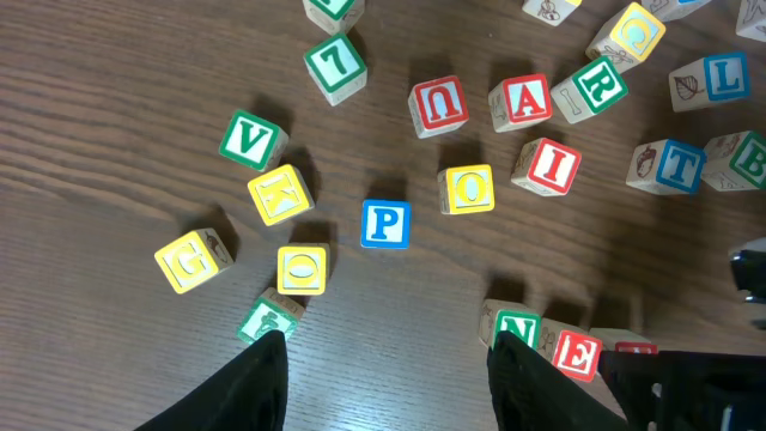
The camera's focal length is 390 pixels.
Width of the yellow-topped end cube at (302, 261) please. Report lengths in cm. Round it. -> roughly 3 centimetres
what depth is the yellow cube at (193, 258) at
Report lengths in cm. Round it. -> roughly 24 centimetres
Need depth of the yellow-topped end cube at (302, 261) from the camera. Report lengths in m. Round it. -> roughly 0.24 metres
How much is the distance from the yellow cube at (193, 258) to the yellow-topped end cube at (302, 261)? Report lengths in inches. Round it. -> roughly 3 inches
